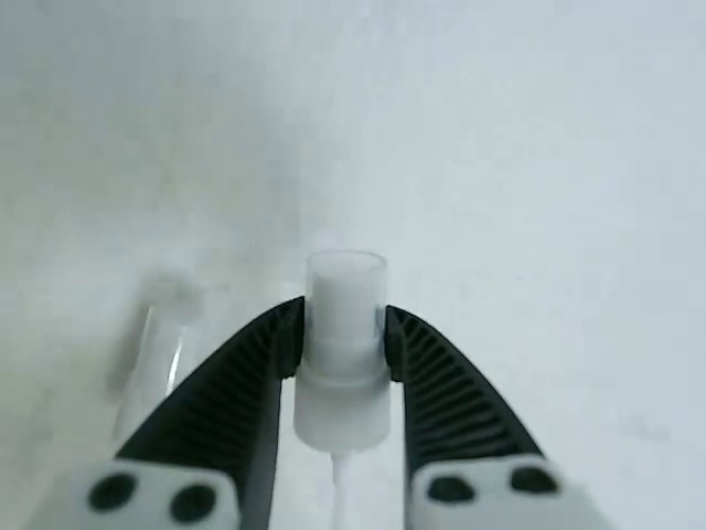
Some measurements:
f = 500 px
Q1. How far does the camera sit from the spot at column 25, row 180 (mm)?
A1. approx. 130 millimetres

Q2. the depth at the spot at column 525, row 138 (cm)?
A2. approx. 15.5 centimetres

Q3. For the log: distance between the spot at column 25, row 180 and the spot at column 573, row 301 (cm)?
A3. approx. 16.9 centimetres

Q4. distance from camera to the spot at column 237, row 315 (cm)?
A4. approx. 15.0 centimetres

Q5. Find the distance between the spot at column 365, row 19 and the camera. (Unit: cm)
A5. approx. 13.7 centimetres

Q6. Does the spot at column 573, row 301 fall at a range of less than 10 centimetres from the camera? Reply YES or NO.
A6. NO

